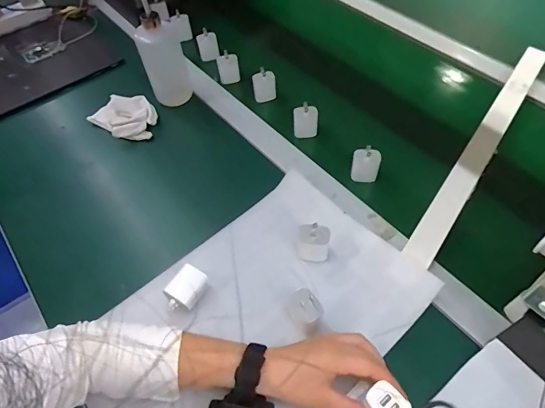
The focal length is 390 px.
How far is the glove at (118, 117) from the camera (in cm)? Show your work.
Opposite edges: (86, 117), (157, 119)
Actual span ≈ 13.0 cm
Span in the image = sqrt((157 - 86)^2 + (119 - 117)^2) = 71 px
Distance = focal length * actual span / span in the image = 390 * 13.0 / 71 = 71.4 cm
